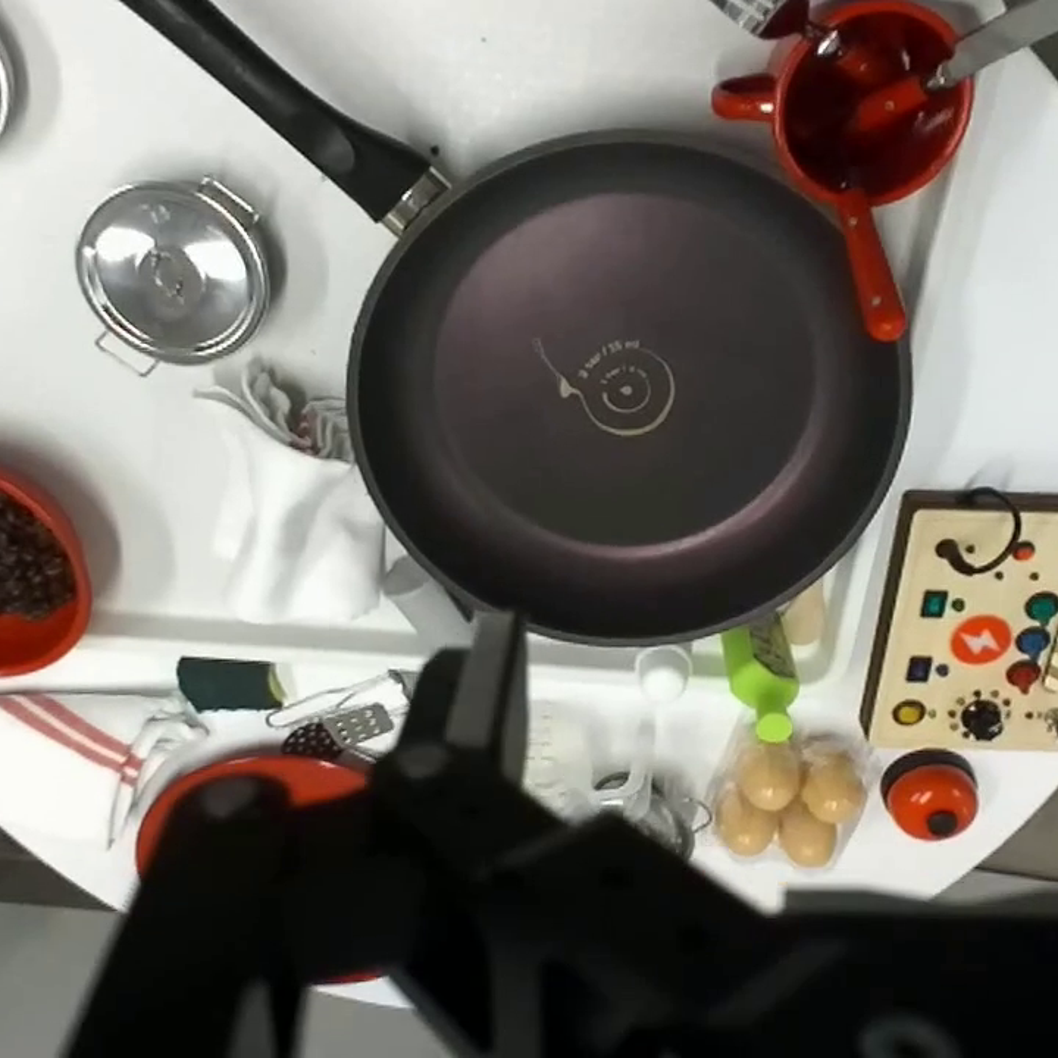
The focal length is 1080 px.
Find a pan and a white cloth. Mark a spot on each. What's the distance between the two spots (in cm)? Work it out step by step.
Pan: at (634, 394), depth ≈ 65.0 cm
White cloth: at (40, 761), depth ≈ 76.9 cm
Gap across the image ≈ 48.7 cm
Depth gap = 76.9 - 65.0 = 11.9 cm
Total distance = sqrt(gap across the image^2 + depth gap^2) = sqrt(48.7^2 + 11.9^2) = 50.1 cm
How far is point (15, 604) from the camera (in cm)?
70.8
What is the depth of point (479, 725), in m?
0.122
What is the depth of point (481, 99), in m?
0.565
